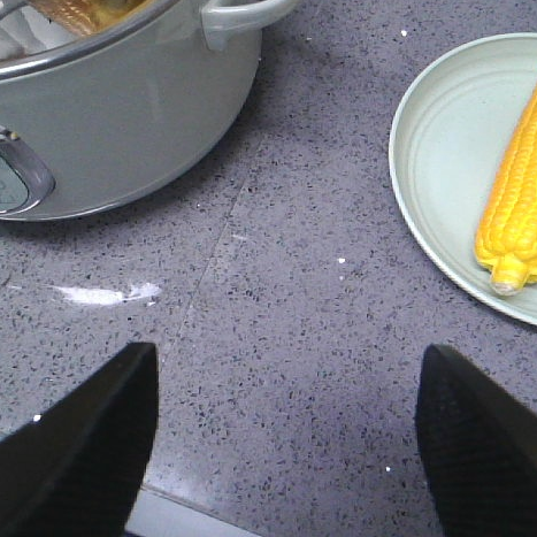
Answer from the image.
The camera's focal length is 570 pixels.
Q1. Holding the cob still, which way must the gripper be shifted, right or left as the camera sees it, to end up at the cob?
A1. right

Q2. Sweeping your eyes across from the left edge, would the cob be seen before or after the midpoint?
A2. after

